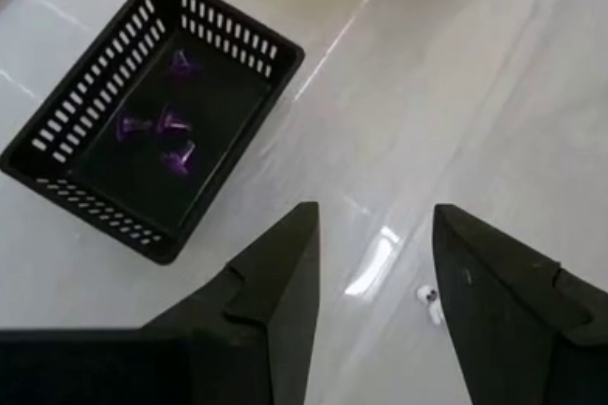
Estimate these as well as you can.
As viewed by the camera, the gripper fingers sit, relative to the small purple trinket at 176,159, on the right.
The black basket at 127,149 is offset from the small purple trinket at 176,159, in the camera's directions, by 1.2 inches left, 0.2 inches up and 0.1 inches back.
